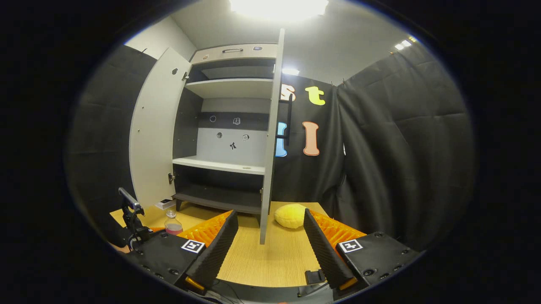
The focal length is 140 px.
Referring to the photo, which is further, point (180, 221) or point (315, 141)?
point (315, 141)

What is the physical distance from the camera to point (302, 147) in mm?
1031

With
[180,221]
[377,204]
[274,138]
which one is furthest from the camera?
[377,204]

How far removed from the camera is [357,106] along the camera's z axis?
91.1cm

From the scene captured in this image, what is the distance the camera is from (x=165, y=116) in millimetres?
472

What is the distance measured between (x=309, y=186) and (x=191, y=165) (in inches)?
35.07

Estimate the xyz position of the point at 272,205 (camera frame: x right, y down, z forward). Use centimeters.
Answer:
(1.7, 43.2, 96.2)

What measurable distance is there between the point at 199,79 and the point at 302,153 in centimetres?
98.7

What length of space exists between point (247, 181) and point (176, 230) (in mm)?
624

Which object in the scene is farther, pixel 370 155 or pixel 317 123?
pixel 317 123

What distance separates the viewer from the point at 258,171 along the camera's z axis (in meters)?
0.567

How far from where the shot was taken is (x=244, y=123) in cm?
85.7

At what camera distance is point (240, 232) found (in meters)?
0.535

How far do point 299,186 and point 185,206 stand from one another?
2.828 ft

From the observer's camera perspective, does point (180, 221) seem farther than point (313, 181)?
No

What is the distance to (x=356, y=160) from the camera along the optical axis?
89.9cm

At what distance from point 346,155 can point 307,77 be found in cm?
104.6

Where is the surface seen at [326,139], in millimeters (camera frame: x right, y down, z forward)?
(480, -152, 1086)

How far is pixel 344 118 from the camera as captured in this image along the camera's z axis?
107.0 cm

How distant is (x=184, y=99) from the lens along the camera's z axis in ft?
1.976

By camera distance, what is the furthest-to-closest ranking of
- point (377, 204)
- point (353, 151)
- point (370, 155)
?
point (353, 151) > point (370, 155) > point (377, 204)

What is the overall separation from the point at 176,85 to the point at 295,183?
3.658 ft

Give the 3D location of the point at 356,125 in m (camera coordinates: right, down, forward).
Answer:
(0.715, -0.282, 0.934)
